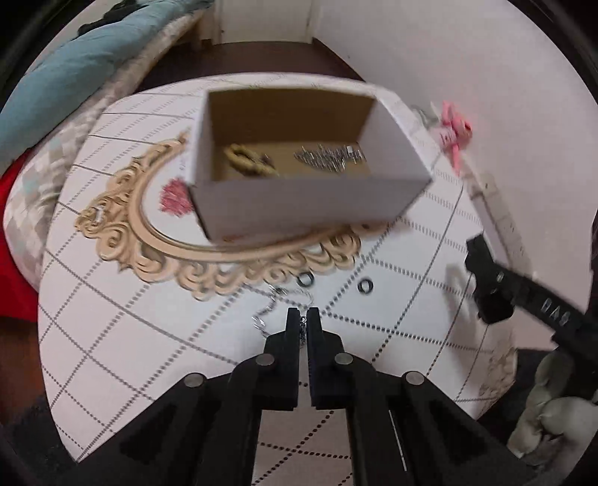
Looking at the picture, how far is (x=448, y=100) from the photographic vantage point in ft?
2.012

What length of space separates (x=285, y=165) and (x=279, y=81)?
206mm

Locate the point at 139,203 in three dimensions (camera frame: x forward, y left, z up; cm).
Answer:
(17.7, 15.5, 4.8)

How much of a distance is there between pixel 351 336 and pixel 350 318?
0.55 inches

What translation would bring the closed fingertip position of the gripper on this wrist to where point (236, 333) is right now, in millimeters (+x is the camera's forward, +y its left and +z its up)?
(23, 46, -23)

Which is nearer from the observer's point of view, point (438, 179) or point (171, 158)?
point (171, 158)

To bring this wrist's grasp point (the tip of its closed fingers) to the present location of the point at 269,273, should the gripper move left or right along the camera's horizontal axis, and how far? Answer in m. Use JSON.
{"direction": "left", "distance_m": 0.024}

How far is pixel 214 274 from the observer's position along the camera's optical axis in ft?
0.547

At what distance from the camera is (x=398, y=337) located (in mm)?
171

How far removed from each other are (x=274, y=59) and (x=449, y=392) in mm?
1884

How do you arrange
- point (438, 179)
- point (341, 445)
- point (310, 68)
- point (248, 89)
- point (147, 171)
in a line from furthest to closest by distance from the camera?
point (310, 68)
point (438, 179)
point (147, 171)
point (248, 89)
point (341, 445)

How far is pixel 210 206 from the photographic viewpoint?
135 millimetres

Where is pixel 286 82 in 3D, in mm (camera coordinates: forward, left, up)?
(295, 23, 276)

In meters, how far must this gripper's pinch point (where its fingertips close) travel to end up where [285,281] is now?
0.047

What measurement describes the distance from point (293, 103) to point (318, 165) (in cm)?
7.0

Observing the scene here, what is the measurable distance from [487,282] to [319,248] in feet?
0.466

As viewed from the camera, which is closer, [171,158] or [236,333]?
[236,333]

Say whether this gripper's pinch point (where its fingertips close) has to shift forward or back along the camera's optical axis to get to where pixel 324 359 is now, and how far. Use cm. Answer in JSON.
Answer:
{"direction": "back", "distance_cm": 5.0}

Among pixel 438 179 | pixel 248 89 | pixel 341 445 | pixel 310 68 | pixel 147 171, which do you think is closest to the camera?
pixel 341 445

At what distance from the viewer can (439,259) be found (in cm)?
20.9

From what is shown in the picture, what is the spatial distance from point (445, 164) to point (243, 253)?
31.7cm

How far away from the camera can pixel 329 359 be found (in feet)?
0.264

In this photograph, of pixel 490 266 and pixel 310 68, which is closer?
pixel 490 266

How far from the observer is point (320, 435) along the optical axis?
13.2 cm

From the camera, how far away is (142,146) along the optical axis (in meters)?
0.203

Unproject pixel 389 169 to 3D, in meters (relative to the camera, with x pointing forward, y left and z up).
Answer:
(0.203, -0.087, 0.083)

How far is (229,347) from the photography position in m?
0.149
